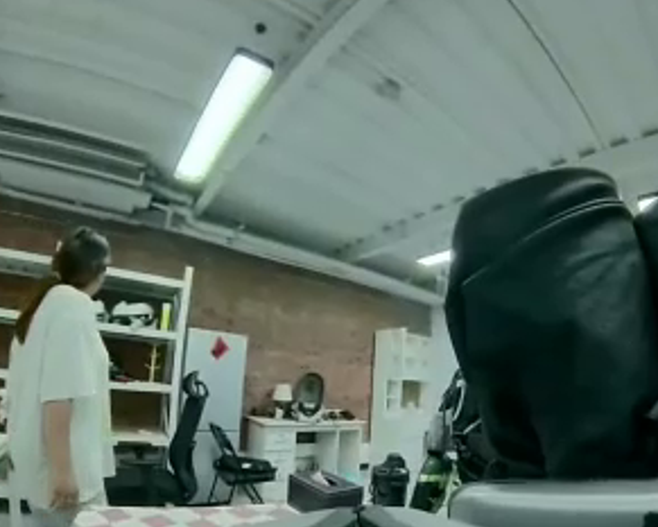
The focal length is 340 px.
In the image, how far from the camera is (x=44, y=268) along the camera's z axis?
8.604 ft

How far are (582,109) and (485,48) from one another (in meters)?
0.842

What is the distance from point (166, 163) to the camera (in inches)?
119.74

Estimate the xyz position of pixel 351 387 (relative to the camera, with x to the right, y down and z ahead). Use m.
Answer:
(0.288, 1.643, 4.303)

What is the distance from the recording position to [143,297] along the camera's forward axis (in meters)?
3.231

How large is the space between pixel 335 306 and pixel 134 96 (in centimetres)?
323.0

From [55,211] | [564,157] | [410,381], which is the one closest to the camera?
[564,157]

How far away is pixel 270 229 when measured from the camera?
14.027 feet

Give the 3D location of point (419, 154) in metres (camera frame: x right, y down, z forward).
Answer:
(0.717, -0.900, 2.742)

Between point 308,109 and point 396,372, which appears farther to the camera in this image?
point 396,372

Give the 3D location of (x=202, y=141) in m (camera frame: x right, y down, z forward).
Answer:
(-0.798, -0.789, 2.145)

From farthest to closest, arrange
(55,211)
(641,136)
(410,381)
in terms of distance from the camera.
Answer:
(410,381) > (55,211) > (641,136)

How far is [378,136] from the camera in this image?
2.607m

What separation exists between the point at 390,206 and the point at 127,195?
2505 mm

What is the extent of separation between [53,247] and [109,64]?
186.0 cm

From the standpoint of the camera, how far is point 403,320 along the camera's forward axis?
517.9 centimetres

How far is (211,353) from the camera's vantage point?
282.8cm

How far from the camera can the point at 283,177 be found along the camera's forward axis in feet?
10.598

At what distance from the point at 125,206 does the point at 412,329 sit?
4215 mm

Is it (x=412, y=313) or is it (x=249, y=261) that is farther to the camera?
(x=412, y=313)

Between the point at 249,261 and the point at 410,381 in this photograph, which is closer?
the point at 249,261

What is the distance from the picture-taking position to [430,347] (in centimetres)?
500.8

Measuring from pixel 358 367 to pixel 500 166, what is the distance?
304.0 centimetres
